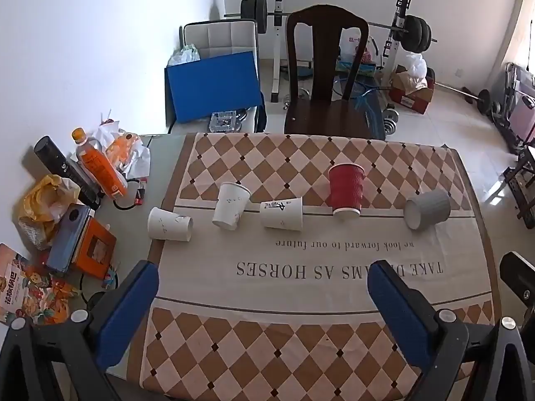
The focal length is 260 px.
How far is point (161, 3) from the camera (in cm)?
87.8
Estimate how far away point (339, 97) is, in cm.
145.5
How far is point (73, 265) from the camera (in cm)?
40.9
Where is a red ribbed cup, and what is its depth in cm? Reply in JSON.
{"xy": [345, 178], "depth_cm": 55.1}
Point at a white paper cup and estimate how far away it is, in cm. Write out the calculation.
Location: (233, 195)
Edges: (223, 228), (237, 184)
Span in pixels = √((237 - 223)² + (228 - 184)²) = 46 px
Actual span ≈ 10.1 cm
Depth = focal length × actual span / span in pixels = 260 × 10.1 / 46 = 57.1 cm
